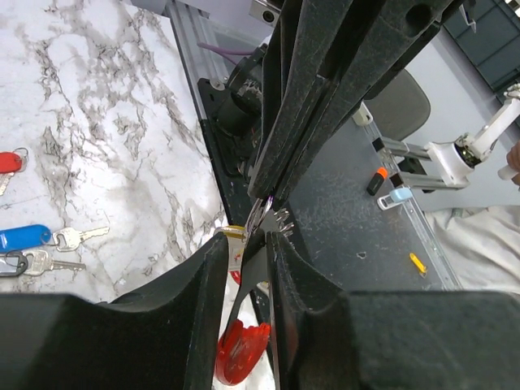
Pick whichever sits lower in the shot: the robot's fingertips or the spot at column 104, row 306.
the spot at column 104, row 306
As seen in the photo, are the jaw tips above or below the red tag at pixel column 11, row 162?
below
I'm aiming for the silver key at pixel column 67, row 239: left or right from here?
left
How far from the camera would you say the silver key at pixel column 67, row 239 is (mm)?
319
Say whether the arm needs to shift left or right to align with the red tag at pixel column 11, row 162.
left
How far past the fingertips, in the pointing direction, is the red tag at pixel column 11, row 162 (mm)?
154
